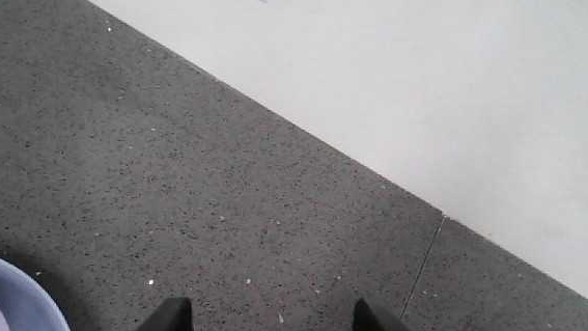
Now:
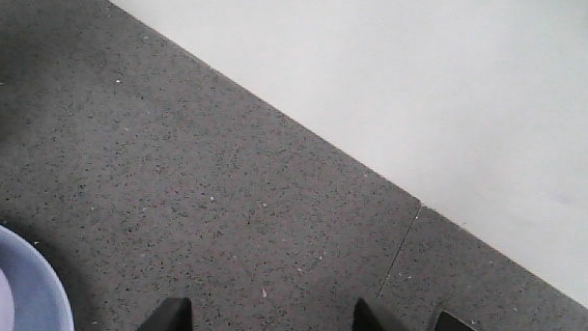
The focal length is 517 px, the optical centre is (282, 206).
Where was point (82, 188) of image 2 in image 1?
[85, 213]
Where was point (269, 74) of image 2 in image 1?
[277, 84]
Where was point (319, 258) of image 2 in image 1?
[338, 278]
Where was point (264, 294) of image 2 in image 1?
[281, 319]
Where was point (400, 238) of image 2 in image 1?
[423, 252]
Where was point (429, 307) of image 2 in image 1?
[457, 327]
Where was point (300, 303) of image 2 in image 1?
[319, 328]
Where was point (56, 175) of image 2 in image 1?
[58, 200]
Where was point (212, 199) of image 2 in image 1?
[222, 219]
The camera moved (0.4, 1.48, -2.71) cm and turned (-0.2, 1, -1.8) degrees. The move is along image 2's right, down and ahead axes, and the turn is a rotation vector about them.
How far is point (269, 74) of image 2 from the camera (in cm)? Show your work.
Match in image 1: (277, 84)
Lens distortion: small
Without the rotation = (277, 84) rotated by (0.2, -1, 1.8) degrees = (272, 82)
Shift in y = 82 - 74 = 8 px, too small to triangulate
Depth by eye ≈ 54.7 cm
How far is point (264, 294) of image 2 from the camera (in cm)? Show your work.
Match in image 1: (281, 319)
Lens distortion: small
Without the rotation = (281, 319) rotated by (0.2, -1, 1.8) degrees = (268, 317)
Shift in y = 317 - 294 = 23 px
Pixels from centre = 317 - 206 = 111 px
Depth = (focal length * move down - pixels from centre * move ahead) / shift = (517 * 1.48 - 111 * (-2.71)) / 23 = (765.16 - (-300.81)) / 23 = 1065.97 / 23 = 46.3 cm
